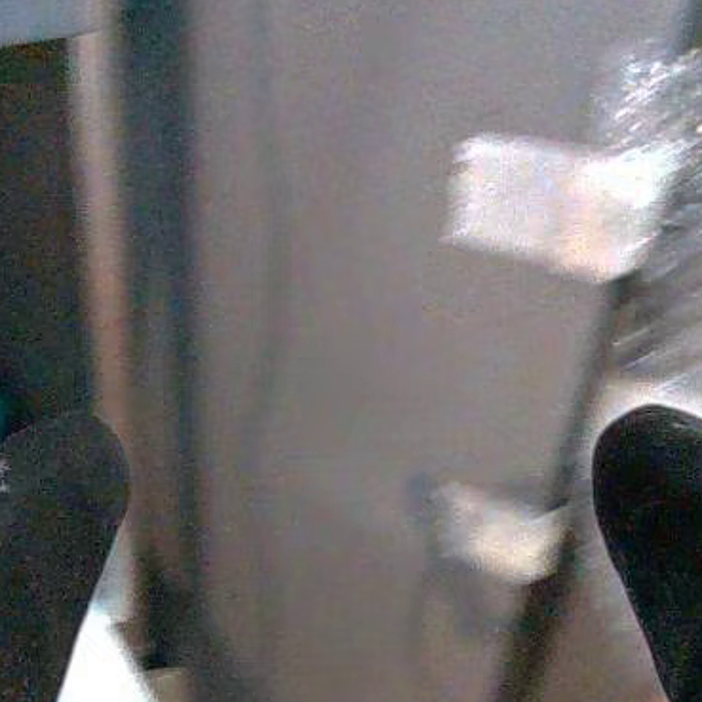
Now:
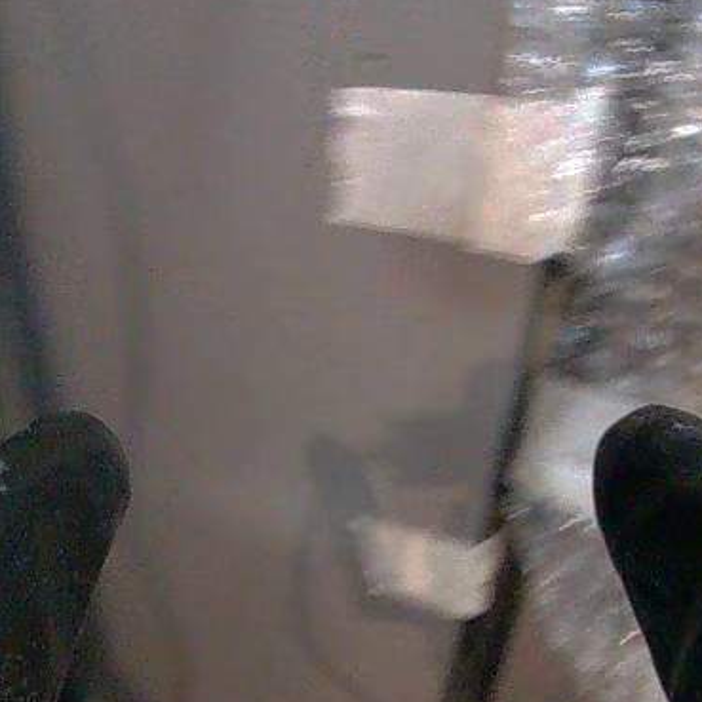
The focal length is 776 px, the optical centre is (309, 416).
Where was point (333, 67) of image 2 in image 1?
[460, 122]
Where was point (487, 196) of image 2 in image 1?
[572, 226]
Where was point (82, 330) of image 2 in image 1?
[226, 316]
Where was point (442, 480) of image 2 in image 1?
[518, 459]
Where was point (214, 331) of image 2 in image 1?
[338, 323]
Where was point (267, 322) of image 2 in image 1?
[383, 318]
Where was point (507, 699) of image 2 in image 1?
[559, 662]
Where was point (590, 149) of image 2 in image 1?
[655, 194]
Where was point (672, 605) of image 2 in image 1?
on the gripper
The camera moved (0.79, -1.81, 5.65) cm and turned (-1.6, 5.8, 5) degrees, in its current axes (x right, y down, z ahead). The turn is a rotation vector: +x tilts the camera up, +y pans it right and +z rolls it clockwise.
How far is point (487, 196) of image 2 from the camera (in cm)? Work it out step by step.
Same point in image 1: (572, 226)
Lens distortion: small
Without the rotation = (572, 226) rotated by (1.6, -5.8, -5) degrees = (471, 190)
Disparity in x = 471 - 487 = -16 px
Pixels from centre = 471 - 309 = 162 px
Depth = (focal length * move right - pixels from centre * move ahead) / disparity = (776 * 0.79 - 162 * 5.65) / (-16) = (613.04 - 915.3) / (-16) = -302.26 / (-16) = 18.9 cm
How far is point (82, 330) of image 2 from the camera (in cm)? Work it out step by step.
Same point in image 1: (226, 316)
Lens distortion: small
Without the rotation = (226, 316) rotated by (1.6, -5.8, -5) degrees = (135, 303)
Disparity in x = 135 - 82 = 53 px
Pixels from centre = 135 - 309 = -174 px
Depth = (focal length * move right - pixels from centre * move ahead) / disparity = (776 * 0.79 - (-174) * 5.65) / 53 = (613.04 - (-983.1)) / 53 = 1596.14 / 53 = 30.1 cm
